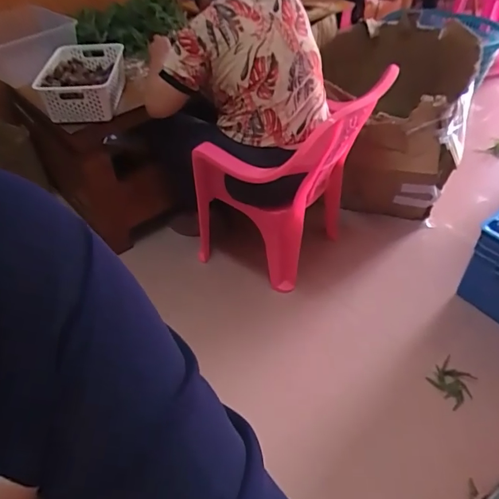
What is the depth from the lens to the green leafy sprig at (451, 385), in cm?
128.9
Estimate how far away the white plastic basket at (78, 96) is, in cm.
128.2
